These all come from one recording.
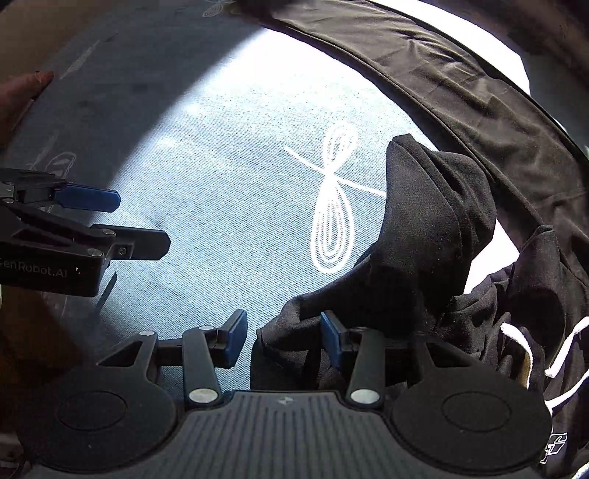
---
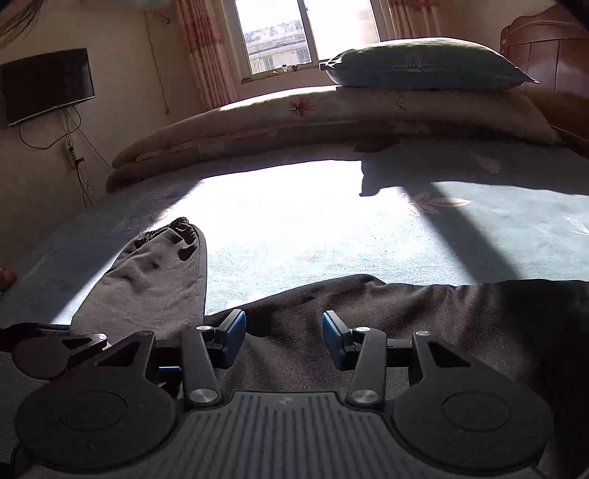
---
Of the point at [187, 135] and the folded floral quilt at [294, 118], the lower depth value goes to the folded floral quilt at [294, 118].
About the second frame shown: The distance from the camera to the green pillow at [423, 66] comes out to 57.9 cm.
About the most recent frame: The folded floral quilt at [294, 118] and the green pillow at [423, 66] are 43.9 cm apart.
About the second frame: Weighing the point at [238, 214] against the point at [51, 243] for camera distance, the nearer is the point at [238, 214].
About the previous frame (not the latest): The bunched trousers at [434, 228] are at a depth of 14.9 cm.
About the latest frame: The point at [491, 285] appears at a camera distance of 19.6 cm.
